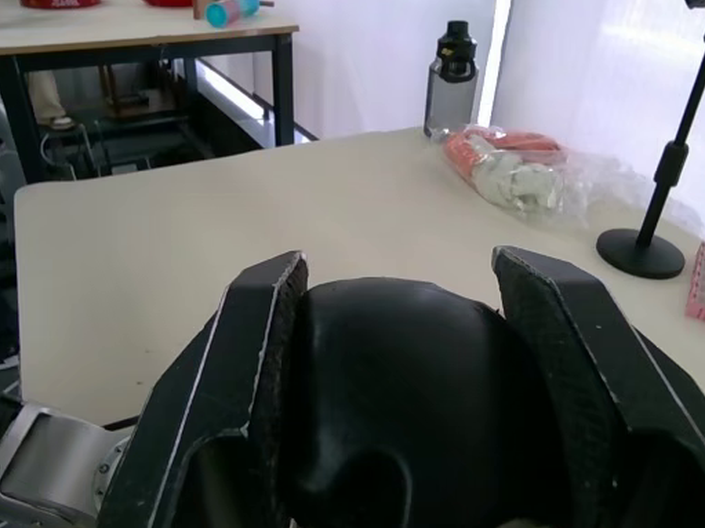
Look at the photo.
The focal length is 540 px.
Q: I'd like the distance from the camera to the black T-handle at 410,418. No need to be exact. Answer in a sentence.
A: The black T-handle at 410,418 has a depth from the camera of 68mm.
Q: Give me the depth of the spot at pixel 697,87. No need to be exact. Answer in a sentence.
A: Seen from the camera, the spot at pixel 697,87 lies at a depth of 589mm.
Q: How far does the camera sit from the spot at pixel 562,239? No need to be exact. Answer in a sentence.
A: From the lens, the spot at pixel 562,239 is about 720mm away.
